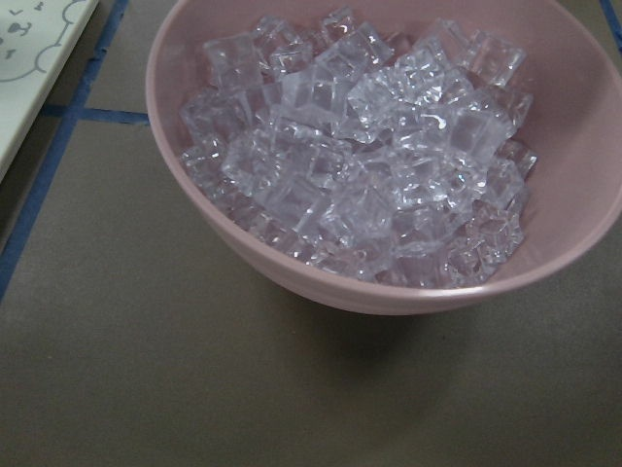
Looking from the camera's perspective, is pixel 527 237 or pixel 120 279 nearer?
pixel 527 237

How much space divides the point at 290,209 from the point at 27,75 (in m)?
0.226

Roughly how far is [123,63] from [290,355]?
231 mm

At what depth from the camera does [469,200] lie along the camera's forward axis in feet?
0.684

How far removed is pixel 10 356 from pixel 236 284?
0.111 meters

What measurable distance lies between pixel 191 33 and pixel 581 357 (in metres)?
0.253

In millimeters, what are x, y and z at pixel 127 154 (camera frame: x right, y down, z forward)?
(-112, -50, 276)

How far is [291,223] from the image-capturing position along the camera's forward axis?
0.193 m

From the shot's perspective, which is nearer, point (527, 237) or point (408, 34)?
point (527, 237)

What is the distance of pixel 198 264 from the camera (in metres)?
0.245

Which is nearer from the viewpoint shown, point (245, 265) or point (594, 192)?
point (594, 192)

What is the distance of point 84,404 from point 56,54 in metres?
0.226

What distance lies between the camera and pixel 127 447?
199 millimetres

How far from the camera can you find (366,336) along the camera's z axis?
0.233 m

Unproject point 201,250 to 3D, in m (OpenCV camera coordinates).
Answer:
(-0.060, 0.008, 0.249)

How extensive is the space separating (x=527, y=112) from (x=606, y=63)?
0.044m

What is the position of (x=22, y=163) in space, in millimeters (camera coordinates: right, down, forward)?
(-171, -43, 266)

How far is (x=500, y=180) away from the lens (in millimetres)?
213

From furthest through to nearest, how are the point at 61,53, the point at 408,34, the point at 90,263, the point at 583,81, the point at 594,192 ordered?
the point at 61,53, the point at 408,34, the point at 90,263, the point at 583,81, the point at 594,192

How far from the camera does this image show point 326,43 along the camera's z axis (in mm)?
256

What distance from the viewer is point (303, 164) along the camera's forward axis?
20.5cm

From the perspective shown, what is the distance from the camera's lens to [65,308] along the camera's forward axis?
22.7 cm

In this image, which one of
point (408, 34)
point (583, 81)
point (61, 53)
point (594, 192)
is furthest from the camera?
point (61, 53)
